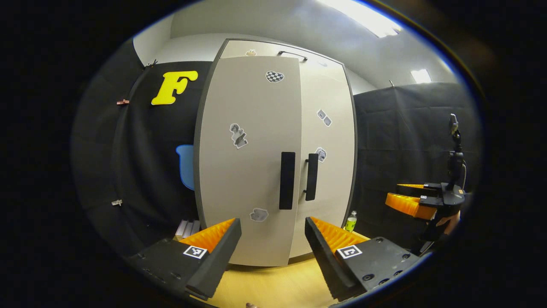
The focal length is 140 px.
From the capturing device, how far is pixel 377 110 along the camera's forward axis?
0.96m

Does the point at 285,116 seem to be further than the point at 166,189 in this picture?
No

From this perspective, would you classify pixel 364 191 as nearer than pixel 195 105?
No

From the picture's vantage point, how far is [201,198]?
0.991 feet

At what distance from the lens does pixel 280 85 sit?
0.28m

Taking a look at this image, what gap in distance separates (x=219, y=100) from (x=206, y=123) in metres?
0.07

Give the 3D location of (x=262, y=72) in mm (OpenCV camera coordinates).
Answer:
(-26, -243, 287)

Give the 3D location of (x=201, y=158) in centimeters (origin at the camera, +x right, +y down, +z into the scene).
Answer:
(-17.3, 0.6, 30.1)

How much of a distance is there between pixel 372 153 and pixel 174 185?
65.05 inches

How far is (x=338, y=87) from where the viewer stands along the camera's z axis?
0.52 meters

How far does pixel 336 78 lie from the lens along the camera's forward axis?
52.5 centimetres

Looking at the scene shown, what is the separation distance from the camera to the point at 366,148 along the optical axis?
3.641ft

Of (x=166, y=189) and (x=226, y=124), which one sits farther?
(x=166, y=189)

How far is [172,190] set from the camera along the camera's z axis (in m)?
0.71

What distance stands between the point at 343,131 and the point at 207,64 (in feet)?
3.74

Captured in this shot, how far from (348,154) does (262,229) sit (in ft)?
1.53

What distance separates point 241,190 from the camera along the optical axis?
30.1cm

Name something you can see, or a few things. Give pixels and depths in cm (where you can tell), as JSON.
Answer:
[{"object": "green bottle", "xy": [351, 222], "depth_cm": 73.3}, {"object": "wooden floor", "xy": [274, 286]}, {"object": "shoe cabinet", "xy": [274, 162], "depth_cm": 29.6}]
